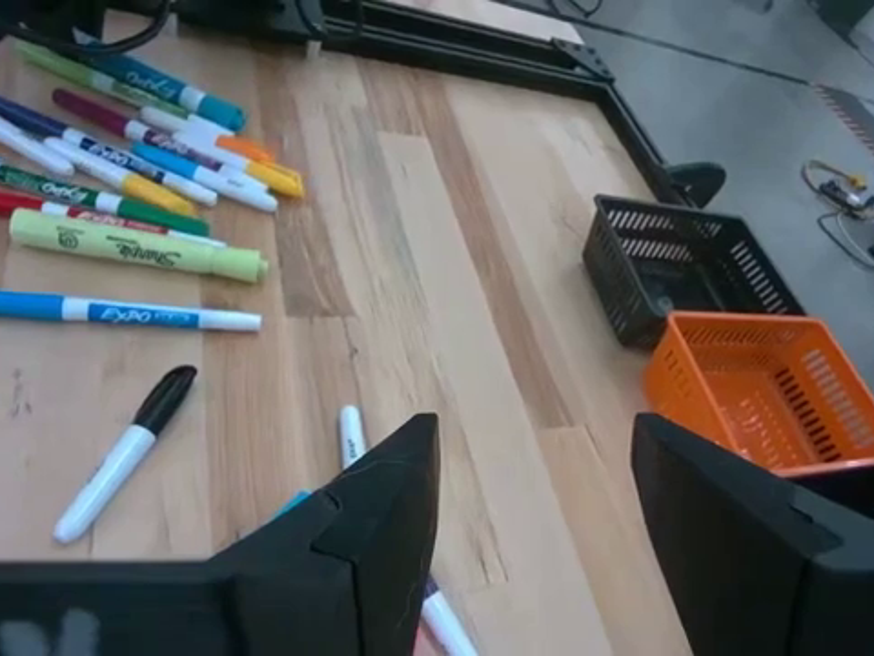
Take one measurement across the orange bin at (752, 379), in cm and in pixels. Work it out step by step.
Real size ~ 15.7 cm
Edge pixels: (645, 390), (872, 400)
Size in pixels = sqrt((872 - 645)**2 + (400 - 390)**2) = 227 px
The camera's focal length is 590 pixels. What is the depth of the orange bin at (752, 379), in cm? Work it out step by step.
Distance from the camera = focal length * real size / size in pixels = 590 * 15.7 / 227 = 40.8 cm
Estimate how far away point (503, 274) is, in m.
0.423
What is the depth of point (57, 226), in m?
0.299
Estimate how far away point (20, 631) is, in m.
0.036
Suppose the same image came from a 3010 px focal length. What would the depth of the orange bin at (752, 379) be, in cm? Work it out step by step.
Distance from the camera = focal length * real size / size in pixels = 3010 * 15.7 / 227 = 208.2 cm
